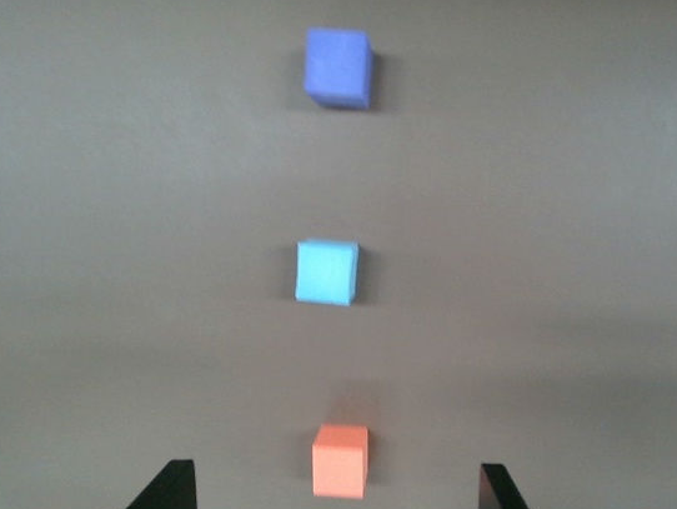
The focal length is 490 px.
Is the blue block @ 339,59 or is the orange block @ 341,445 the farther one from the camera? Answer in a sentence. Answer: Between the orange block @ 341,445 and the blue block @ 339,59, the one that lies farther from the camera is the orange block.
